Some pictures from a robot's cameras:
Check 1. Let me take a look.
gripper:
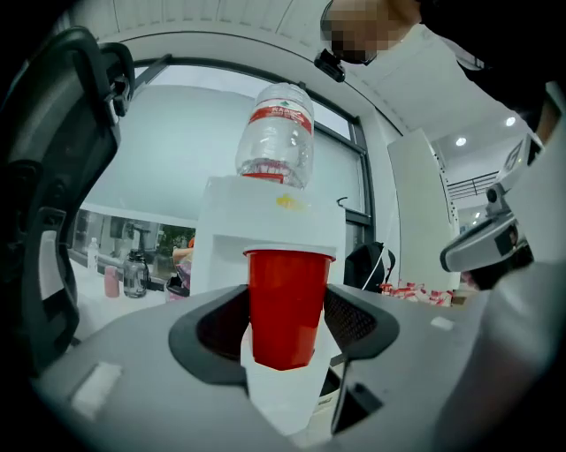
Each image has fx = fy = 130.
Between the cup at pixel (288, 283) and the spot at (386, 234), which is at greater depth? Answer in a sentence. Comparing the cup at pixel (288, 283) with the spot at (386, 234), the object at greater depth is the spot at (386, 234).
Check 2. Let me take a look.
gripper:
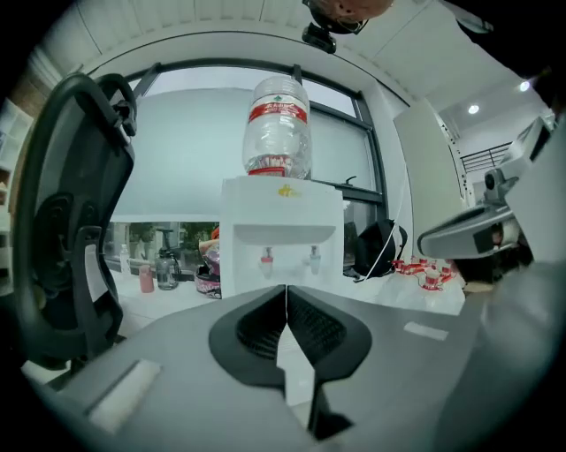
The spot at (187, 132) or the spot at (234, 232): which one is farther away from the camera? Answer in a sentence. Of the pair the spot at (187, 132) and the spot at (234, 232), the one farther out is the spot at (187, 132).
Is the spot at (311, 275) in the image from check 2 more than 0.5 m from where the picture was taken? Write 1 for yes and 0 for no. 0
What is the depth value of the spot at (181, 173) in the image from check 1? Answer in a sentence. Measured from the camera, the spot at (181, 173) in the image from check 1 is 0.670 m away.
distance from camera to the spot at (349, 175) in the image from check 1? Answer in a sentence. From the lens, the spot at (349, 175) in the image from check 1 is about 1.179 m away.
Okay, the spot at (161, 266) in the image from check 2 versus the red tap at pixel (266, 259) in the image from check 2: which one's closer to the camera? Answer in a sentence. For the spot at (161, 266) in the image from check 2 versus the red tap at pixel (266, 259) in the image from check 2, closer to the camera is the red tap at pixel (266, 259) in the image from check 2.
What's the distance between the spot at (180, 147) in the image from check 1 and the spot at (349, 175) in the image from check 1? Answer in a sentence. The distance from the spot at (180, 147) in the image from check 1 to the spot at (349, 175) in the image from check 1 is 1.403 m.
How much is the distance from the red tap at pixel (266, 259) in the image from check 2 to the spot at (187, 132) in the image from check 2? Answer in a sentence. The actual distance between the red tap at pixel (266, 259) in the image from check 2 and the spot at (187, 132) in the image from check 2 is close to 1.103 m.
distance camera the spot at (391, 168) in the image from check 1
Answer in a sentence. The distance between the lens and the spot at (391, 168) in the image from check 1 is 0.998 m.
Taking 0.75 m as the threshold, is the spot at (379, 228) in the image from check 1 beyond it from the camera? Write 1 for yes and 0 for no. 1
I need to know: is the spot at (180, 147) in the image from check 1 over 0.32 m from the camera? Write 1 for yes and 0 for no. 1
